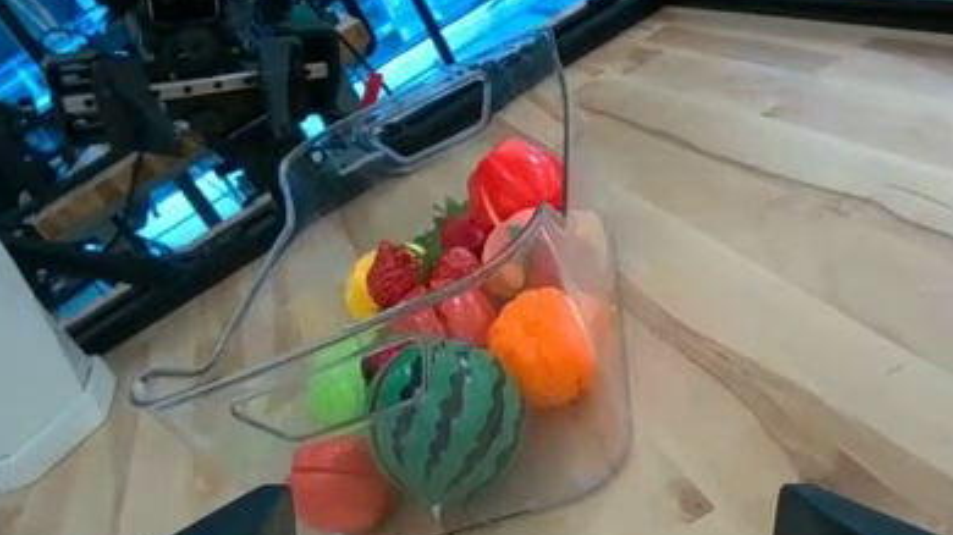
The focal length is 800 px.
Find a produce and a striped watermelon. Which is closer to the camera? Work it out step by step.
Produce: at (538, 338), depth ≈ 31.8 cm
Striped watermelon: at (445, 443), depth ≈ 28.9 cm
Depths: 28.9 < 31.8
Closer: striped watermelon
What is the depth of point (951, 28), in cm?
43.2
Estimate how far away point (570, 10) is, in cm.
74.5
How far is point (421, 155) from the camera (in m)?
0.710
